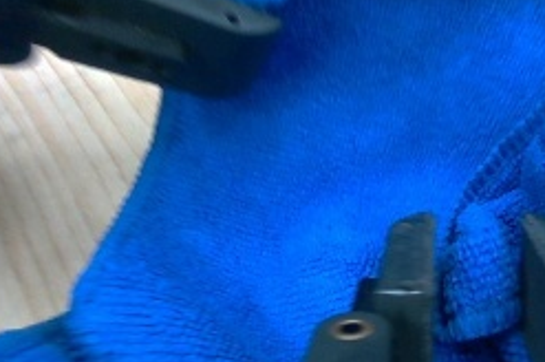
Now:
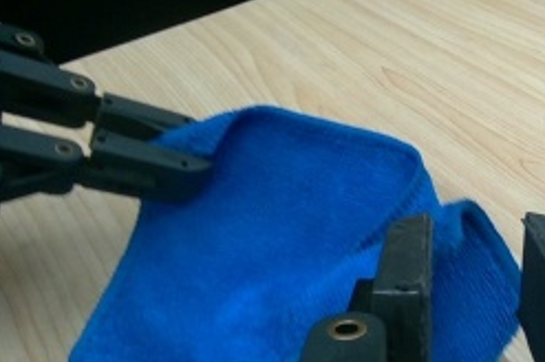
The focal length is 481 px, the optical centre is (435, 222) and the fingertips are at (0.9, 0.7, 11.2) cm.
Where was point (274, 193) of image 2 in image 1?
[367, 64]
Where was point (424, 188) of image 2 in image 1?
out of view
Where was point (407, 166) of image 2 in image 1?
out of view
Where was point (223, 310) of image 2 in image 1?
[294, 233]
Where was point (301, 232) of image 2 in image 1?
[401, 124]
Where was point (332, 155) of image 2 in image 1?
[457, 6]
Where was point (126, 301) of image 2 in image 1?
[156, 216]
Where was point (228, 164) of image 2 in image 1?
[302, 21]
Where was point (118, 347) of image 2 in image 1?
[147, 281]
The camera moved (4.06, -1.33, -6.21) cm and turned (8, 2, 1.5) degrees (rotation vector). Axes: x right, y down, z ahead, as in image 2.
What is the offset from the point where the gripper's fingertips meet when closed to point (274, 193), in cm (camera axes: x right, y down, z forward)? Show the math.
In image 1: (367, 64)
Lens distortion: small
Without the rotation = (367, 64) rotated by (-8, -2, -1.5) degrees = (349, 137)
Parallax in x = 349 - 274 = 75 px
Pixels from centre = 349 - 435 = -86 px
Depth = (focal length · move right - pixels from centre · move ahead) / parallax = (481 · 4.06 - (-86) · (-6.21)) / 75 = (1952.86 - 534.06) / 75 = 1418.8 / 75 = 18.9 cm
Right of the camera = (x - centre x) · depth / focal length = (274 - 435) · 18.9 / 481 = -6.3 cm
Down from the camera = (y - centre y) · depth / focal length = (193 - 222) · 18.9 / 481 = -1.1 cm
From the fingertips = (right, down, depth) - fingertips = (-6.3, -1.1, 18.9) - (0.9, 0.7, 11.2) = (-7.2, -1.8, 7.7) cm
Between the fingers? no
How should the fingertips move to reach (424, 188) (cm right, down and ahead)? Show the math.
In image 1: out of view, so can't triangulate
Estimated depth ≈ 18.1 cm
Right of the camera = (x - centre x) · depth / focal length = (424 - 435) · 18.1 / 481 = -0.4 cm
Down from the camera = (y - centre y) · depth / focal length = (188 - 222) · 18.1 / 481 = -1.3 cm
From the fingertips = (right, down, depth) - fingertips = (-0.4, -1.3, 18.1) - (0.9, 0.7, 11.2) = (-1.3, -2.0, 6.9) cm
Between the fingers? no
